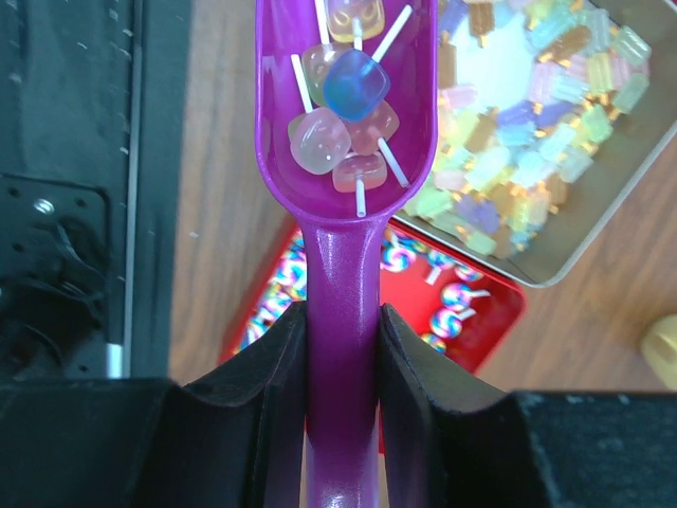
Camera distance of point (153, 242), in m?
0.31 m.
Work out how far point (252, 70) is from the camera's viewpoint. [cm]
About 27 cm from the camera.
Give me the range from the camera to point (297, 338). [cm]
Roughly 11 cm.
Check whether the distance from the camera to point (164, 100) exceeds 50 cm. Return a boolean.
false
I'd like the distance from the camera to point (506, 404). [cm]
Looks like 3 cm.
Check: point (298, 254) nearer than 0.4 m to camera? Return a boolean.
true
